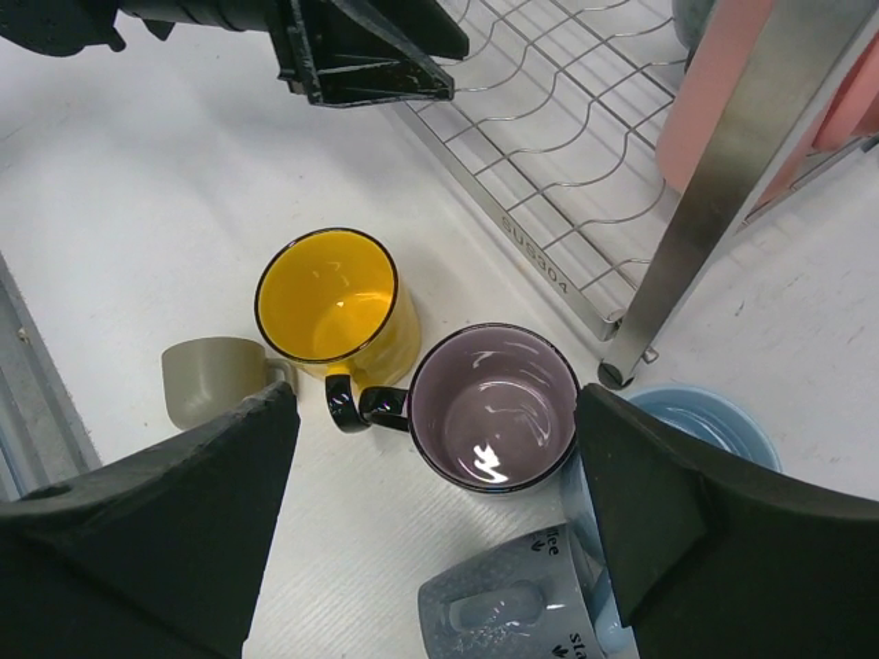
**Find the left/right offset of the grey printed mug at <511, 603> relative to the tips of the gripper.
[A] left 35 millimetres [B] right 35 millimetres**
B

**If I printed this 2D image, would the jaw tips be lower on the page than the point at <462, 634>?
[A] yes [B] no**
B

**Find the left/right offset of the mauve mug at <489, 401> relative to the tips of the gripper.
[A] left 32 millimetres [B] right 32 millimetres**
B

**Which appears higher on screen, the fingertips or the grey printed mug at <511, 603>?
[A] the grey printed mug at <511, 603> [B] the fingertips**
B

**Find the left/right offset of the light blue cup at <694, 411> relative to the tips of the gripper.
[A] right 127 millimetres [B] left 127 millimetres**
A

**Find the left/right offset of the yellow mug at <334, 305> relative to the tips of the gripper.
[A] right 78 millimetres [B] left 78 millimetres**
B

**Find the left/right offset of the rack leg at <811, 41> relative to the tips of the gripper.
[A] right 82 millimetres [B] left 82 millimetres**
A

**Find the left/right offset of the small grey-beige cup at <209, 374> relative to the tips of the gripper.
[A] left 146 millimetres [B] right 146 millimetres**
A

